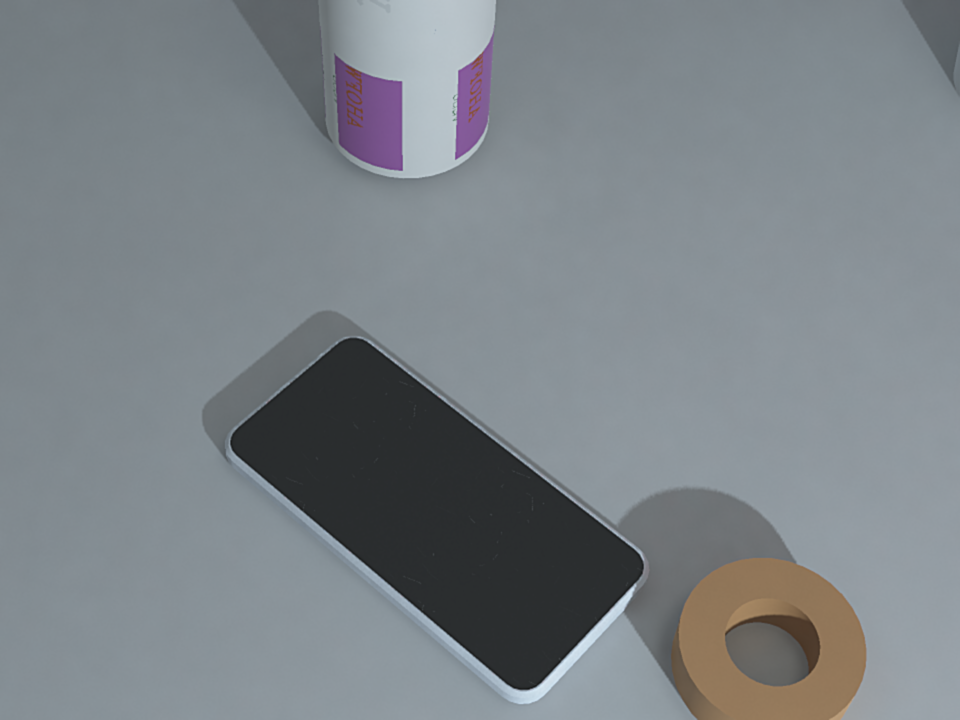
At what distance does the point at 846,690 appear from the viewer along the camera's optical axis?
1.733 feet

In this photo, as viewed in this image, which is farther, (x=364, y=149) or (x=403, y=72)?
(x=364, y=149)

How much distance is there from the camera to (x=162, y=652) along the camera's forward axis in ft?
1.796

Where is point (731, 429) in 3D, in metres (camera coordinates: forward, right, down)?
(0.607, 0.095, 0.026)

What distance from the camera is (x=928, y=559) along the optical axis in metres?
0.579

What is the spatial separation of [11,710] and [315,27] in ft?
1.099

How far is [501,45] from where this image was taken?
28.29 inches

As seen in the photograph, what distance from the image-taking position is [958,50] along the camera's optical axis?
706mm

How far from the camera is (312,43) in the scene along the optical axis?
715 mm

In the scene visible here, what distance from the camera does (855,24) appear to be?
735mm

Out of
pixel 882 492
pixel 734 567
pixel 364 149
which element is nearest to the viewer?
pixel 734 567

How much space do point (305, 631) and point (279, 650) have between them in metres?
0.011

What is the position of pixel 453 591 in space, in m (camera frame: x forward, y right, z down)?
(0.555, -0.009, 0.080)

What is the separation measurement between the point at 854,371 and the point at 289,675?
0.811 feet

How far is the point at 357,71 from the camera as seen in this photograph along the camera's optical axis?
0.621 metres

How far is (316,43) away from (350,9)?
4.79 inches

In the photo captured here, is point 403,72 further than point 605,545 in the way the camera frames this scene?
Yes

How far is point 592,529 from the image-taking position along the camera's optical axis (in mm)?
571

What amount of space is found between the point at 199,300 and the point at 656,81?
22.7 cm

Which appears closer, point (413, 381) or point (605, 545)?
point (605, 545)

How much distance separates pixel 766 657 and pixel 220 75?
34.4 cm

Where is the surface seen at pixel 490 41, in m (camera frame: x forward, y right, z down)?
(0.634, 0.004, -0.126)

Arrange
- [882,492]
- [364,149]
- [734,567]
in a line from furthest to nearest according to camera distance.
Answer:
[364,149]
[882,492]
[734,567]
